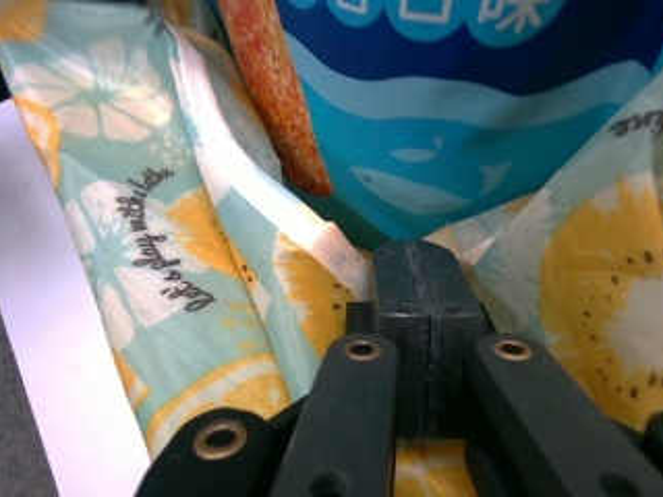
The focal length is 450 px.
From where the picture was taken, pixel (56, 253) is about 0.20 m away.
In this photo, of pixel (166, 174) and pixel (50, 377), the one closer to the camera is pixel (166, 174).
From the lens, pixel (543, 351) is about 0.07 m away.
